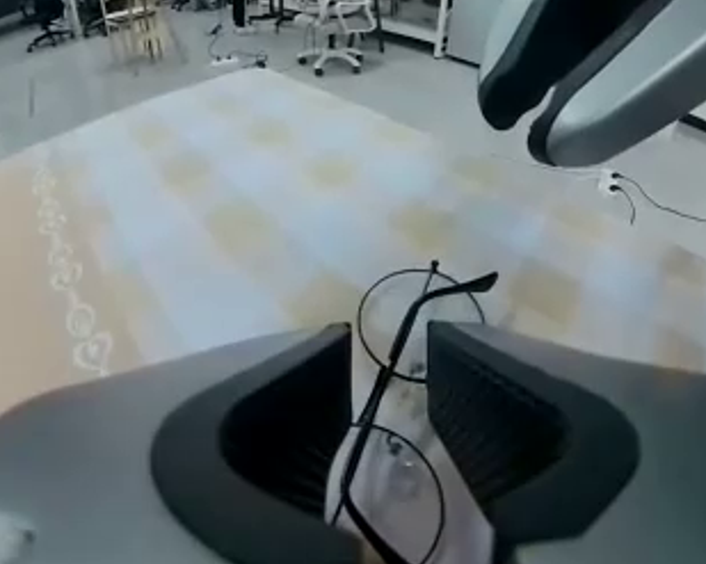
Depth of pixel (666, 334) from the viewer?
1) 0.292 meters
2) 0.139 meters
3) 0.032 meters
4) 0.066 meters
2
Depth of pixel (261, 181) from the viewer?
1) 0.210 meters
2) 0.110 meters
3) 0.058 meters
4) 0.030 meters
1
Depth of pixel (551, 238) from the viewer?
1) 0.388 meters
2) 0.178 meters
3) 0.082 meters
2
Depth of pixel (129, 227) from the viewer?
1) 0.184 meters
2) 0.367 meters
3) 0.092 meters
1
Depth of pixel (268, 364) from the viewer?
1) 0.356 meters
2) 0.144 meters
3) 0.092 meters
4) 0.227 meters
3
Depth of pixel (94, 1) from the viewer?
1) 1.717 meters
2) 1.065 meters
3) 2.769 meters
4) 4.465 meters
3
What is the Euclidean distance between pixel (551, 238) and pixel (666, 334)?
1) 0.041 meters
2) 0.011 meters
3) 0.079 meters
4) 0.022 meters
3
